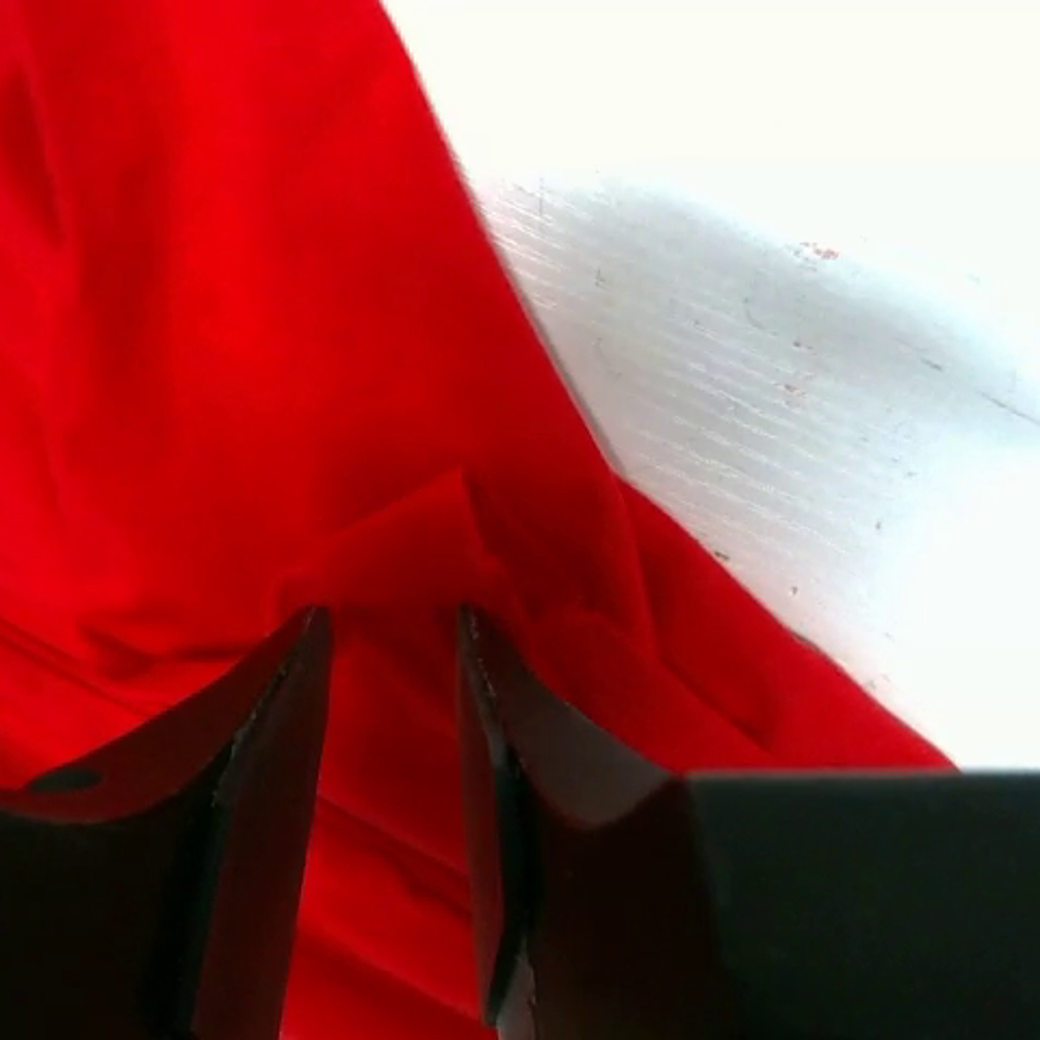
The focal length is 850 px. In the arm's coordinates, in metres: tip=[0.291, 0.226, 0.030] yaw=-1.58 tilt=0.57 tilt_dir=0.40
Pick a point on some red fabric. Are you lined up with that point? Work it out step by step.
Red fabric: at (135, 341)
Spot straight below the gripper: (405, 605)
Offset right in the picture ≈ -0.052 m
Offset up in the picture ≈ 0.046 m
Picture right, in the arm's axes = (cos(yaw), sin(yaw)) = (cos(-1.58), sin(-1.58)) = (-0.009, -1.000)
Picture up, in the arm's axes = (-sin(yaw), cos(yaw)) = (1.000, -0.009)
Move = offset right × picture right + offset up × picture up = -0.052 × (-0.009, -1.000) + 0.046 × (1.000, -0.009) = (0.046, 0.052) m
Goal = tip + move = (0.291, 0.226) + (0.046, 0.052) = (0.337, 0.278) m
Distance to move = √(0.046² + 0.052²) = 0.069 m
Lined up (within 0.02 m)? 0.069 ≥ 0.02, so no
